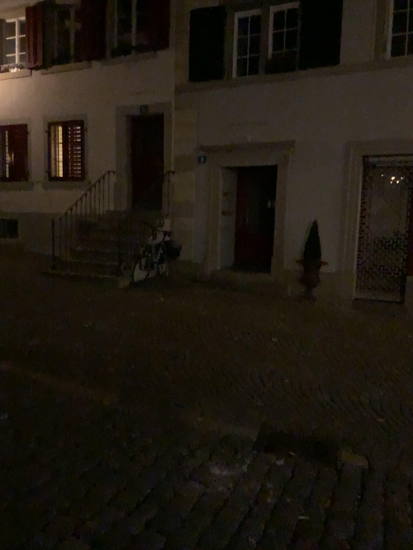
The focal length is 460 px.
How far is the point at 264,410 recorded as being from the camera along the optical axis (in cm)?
370

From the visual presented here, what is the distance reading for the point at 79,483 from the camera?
2.41 metres

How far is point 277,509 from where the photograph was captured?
239cm

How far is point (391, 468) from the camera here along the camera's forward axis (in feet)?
9.78

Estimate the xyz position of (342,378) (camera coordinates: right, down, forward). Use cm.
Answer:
(137, 110, 460)

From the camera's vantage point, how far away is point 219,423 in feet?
11.0

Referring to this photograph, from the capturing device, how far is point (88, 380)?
3.96 meters

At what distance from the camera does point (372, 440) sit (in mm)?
3363

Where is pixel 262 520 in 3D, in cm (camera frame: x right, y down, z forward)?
(28, 125, 227)

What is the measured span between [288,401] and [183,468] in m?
1.50

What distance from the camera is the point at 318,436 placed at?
132 inches

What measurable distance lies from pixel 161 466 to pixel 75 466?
1.61ft

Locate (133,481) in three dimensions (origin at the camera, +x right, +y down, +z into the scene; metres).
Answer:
(-0.39, 1.15, 2.49)

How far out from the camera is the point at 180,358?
4.78 meters

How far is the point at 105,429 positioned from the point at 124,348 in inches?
75.2
